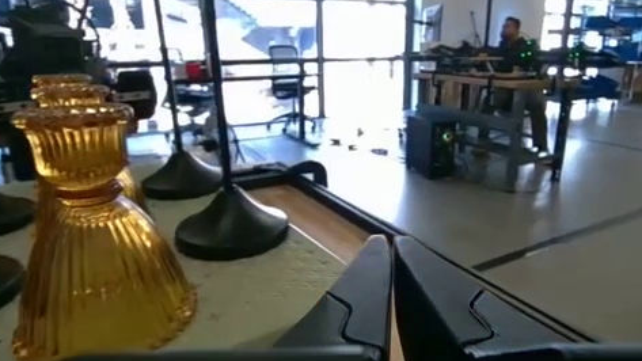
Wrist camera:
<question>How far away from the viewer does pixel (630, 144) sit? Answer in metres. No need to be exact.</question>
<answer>Approximately 4.2 meters.</answer>
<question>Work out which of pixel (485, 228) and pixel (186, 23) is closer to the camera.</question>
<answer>It's pixel (485, 228).</answer>
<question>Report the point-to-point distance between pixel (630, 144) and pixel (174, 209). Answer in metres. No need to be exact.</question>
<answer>Close to 5.1 meters.</answer>
